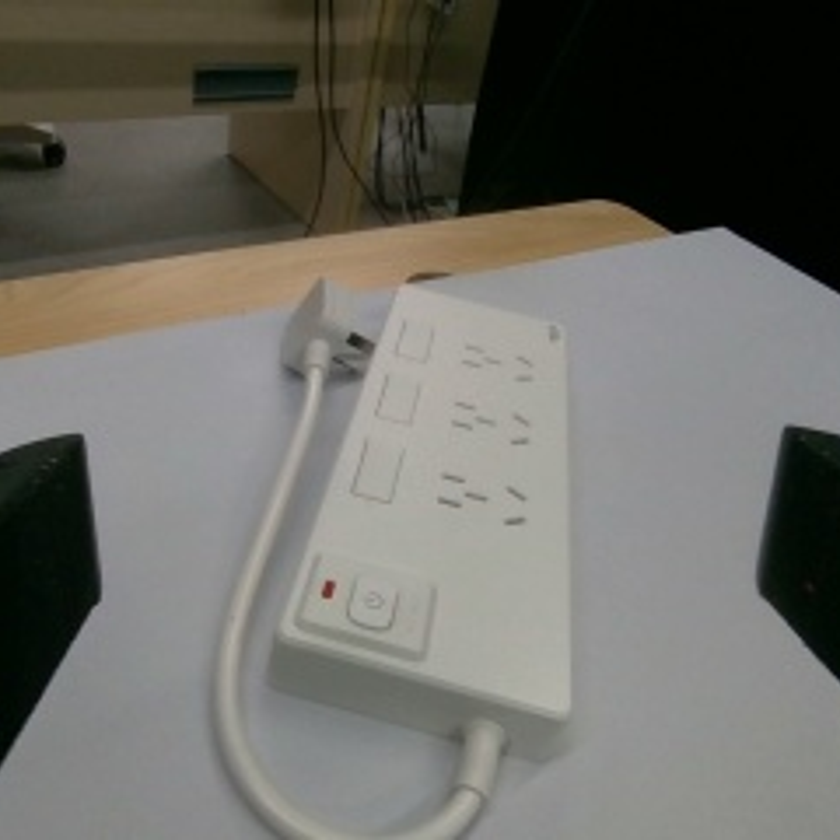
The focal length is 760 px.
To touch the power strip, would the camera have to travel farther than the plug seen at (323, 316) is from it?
No
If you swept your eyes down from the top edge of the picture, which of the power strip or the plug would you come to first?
The plug
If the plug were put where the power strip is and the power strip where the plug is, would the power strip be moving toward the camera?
No
